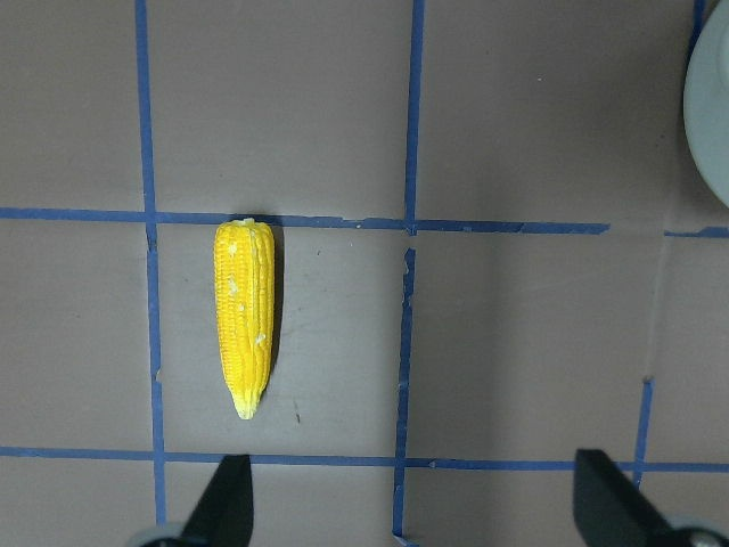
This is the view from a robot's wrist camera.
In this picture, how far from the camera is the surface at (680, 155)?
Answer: 483 millimeters
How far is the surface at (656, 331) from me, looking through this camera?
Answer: 512 millimeters
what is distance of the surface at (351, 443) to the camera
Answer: 532 millimeters
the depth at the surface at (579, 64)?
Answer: 468 millimeters
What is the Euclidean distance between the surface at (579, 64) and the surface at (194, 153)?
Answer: 355 millimeters
